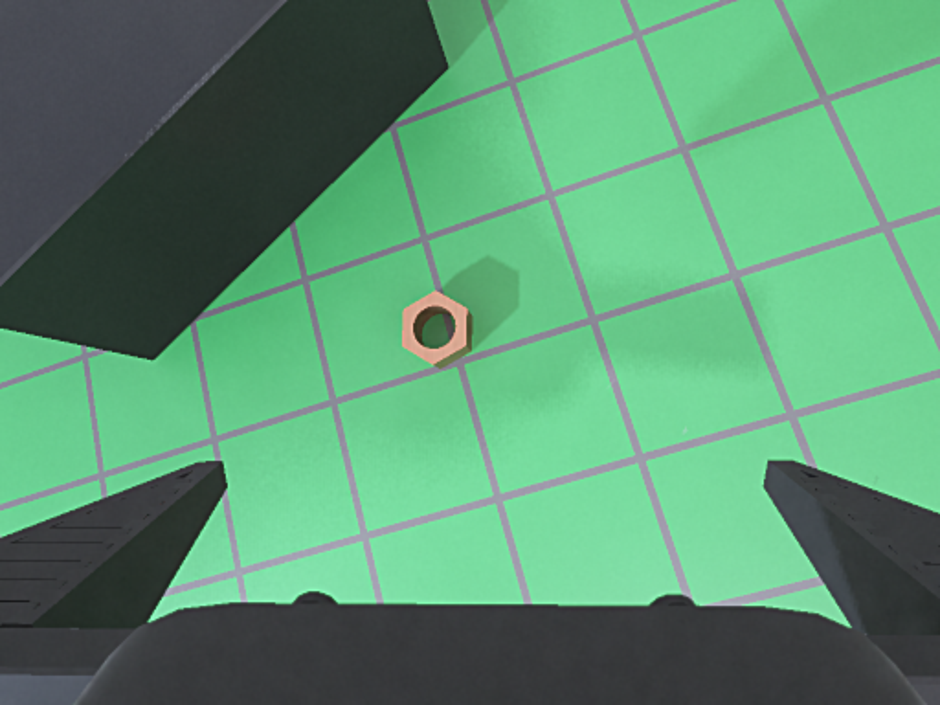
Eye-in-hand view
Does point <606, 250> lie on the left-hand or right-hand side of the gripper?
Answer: Right, as far as I can tell.
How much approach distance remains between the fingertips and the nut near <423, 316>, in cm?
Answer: Estimated 7.3 centimeters.
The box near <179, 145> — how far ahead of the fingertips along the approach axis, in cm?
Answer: Something like 5.3 centimeters.
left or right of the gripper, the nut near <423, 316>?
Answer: Left, I think.
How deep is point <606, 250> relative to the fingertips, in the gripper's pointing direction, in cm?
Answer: 8.0 centimeters from the fingertips.
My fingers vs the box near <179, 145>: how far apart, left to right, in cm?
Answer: Best guess: 7.7 centimeters to the left.
